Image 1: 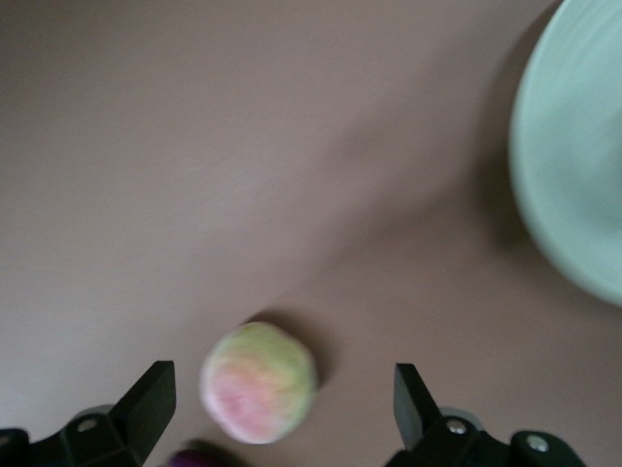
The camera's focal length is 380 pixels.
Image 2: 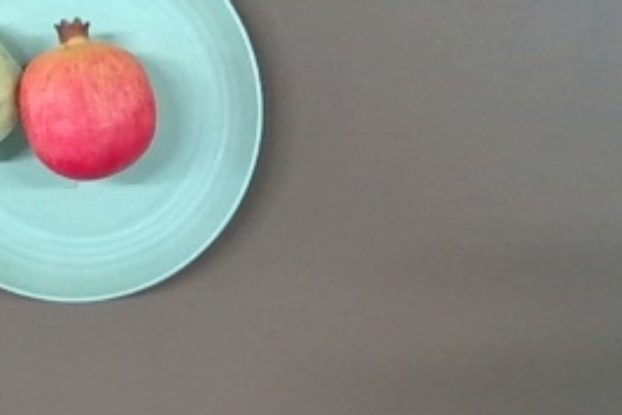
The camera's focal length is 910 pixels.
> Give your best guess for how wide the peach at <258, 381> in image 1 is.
roughly 7.6 centimetres
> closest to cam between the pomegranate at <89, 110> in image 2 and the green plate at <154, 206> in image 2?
It's the pomegranate.
